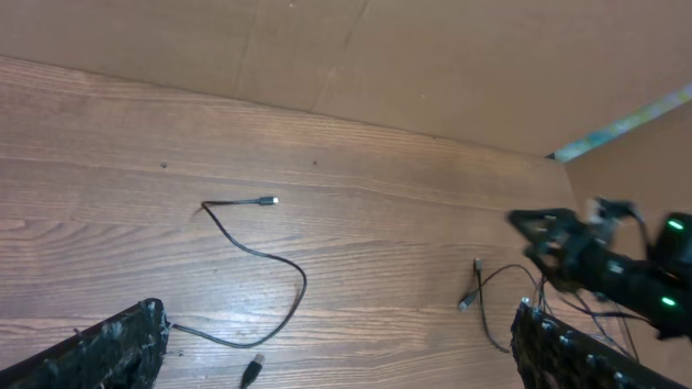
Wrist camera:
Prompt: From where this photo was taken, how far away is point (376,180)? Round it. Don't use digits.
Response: seventy-two centimetres

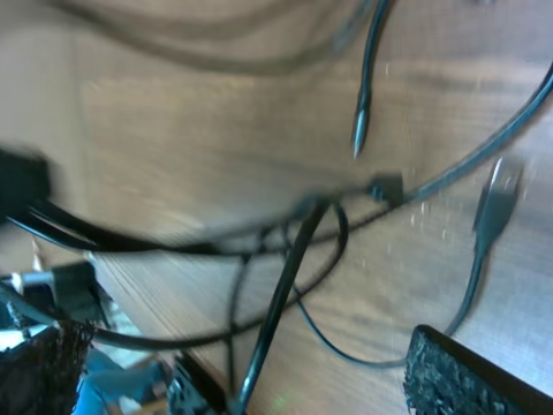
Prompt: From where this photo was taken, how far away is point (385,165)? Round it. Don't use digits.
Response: twenty-five centimetres

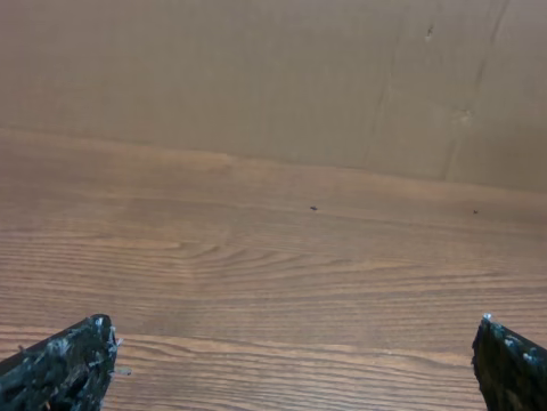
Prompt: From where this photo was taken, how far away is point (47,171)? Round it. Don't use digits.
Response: fifty-one centimetres

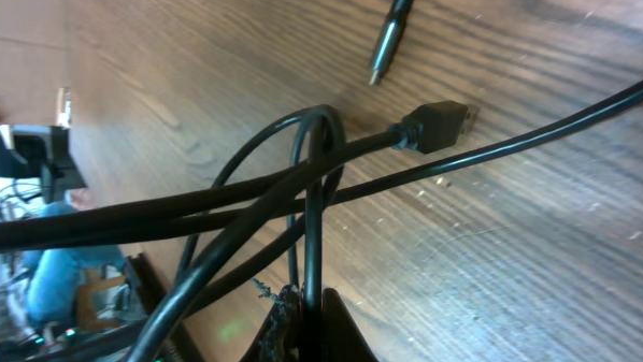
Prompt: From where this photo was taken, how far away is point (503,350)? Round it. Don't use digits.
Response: fourteen centimetres

